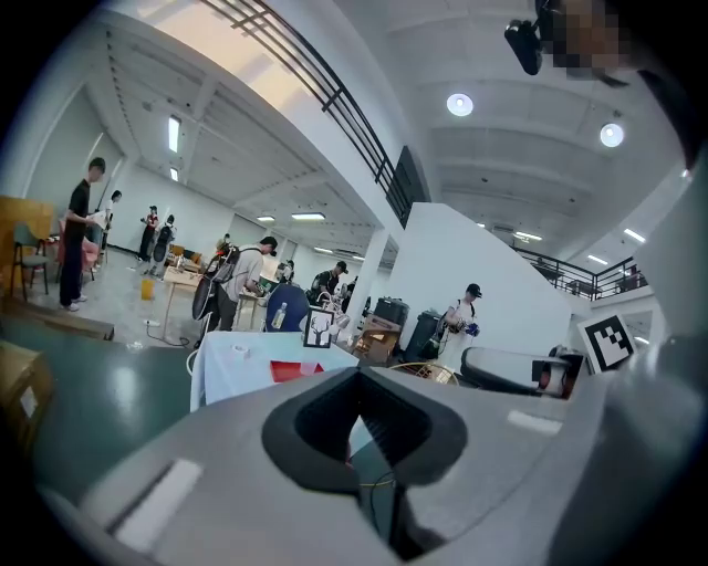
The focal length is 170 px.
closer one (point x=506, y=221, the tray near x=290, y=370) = tray near x=290, y=370
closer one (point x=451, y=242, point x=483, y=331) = point x=483, y=331
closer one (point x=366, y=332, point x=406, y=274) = point x=366, y=332
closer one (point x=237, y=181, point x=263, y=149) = point x=263, y=149
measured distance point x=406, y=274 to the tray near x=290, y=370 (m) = 3.2
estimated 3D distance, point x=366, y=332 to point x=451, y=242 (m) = 2.5
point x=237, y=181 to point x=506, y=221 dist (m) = 8.5
